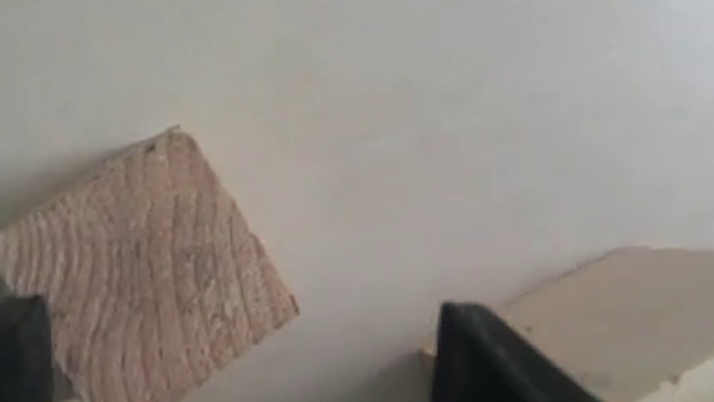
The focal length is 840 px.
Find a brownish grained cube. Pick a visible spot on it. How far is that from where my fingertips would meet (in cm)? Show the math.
Where the fingertips would meet: pixel (255, 362), depth: about 12.0 cm
Brownish grained cube: pixel (153, 274), depth: about 17.4 cm
Ahead = object depth - fingertip depth = 17.4 - 12.0 = 5.4 cm
Right of the fingertips: about -2.0 cm
Down from the fingertips: about -0.4 cm
Distance = sqrt(ahead^2 + right^2 + down^2) = sqrt(5.4^2 + (-2.0)^2 + (-0.4)^2) = 5.8 cm
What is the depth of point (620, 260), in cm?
25.3
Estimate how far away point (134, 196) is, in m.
0.174
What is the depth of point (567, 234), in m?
0.258
